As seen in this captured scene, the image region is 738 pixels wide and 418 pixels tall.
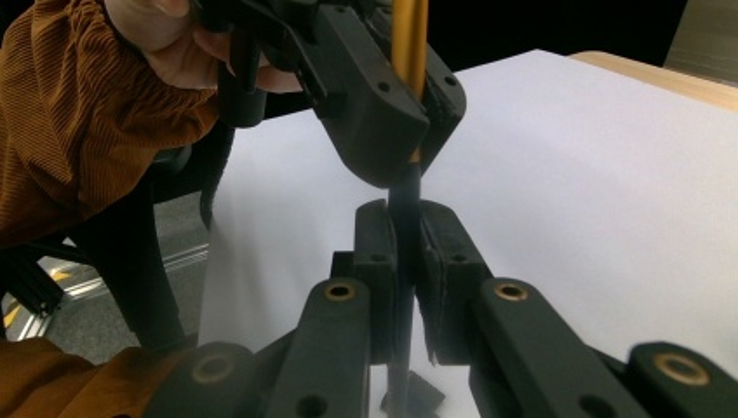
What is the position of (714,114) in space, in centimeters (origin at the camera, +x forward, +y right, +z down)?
(35.6, 32.9, -9.0)

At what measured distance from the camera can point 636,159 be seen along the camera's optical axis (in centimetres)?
32.1

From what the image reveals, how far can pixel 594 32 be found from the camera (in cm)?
100.0

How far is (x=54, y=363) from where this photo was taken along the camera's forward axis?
1.035ft

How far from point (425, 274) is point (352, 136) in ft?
0.118

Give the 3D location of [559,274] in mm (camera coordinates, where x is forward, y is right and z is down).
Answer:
(240, 123, 42)

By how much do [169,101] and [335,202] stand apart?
0.159 meters

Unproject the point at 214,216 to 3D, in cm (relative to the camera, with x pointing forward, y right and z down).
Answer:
(36.1, -14.6, 0.8)

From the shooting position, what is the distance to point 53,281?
1.261 meters

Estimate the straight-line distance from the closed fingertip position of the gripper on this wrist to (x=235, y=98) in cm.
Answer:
12.6

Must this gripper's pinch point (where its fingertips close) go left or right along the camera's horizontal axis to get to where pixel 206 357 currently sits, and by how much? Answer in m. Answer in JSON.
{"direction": "left", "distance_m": 0.034}

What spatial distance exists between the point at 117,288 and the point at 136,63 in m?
0.336

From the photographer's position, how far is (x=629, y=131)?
35.7 cm

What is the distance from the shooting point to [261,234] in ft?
1.069

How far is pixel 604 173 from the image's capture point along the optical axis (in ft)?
1.026

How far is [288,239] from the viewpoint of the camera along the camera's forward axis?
0.314 m

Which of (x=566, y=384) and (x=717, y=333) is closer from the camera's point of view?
(x=566, y=384)

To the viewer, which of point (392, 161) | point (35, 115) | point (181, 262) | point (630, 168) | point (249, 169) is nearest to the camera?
point (392, 161)

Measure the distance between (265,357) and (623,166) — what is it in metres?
0.349

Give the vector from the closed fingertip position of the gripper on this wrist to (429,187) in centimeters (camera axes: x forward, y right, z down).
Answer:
(23.0, 4.7, -2.8)

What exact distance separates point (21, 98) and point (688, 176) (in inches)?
18.58

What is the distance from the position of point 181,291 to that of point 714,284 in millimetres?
1270

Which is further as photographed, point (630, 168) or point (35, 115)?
point (630, 168)

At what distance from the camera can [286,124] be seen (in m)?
0.511

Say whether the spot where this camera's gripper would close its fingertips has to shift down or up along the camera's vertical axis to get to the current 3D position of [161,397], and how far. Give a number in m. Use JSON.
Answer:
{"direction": "down", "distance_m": 0.018}

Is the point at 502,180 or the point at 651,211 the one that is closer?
the point at 651,211

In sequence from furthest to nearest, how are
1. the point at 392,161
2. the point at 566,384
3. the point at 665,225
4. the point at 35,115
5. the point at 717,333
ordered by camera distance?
1. the point at 665,225
2. the point at 35,115
3. the point at 717,333
4. the point at 392,161
5. the point at 566,384
